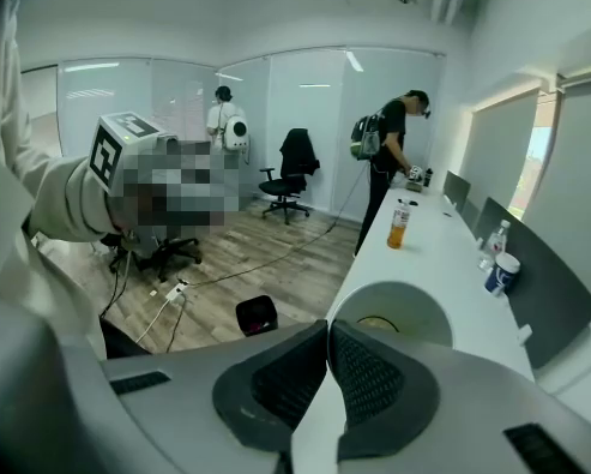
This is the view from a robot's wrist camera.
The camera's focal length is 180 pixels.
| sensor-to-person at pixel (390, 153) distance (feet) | 4.3 |
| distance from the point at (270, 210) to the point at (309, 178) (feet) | 2.5 |
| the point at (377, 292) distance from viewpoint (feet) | 0.4 |
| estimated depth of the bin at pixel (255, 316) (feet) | 3.8 |
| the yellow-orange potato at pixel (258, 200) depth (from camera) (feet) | not visible |
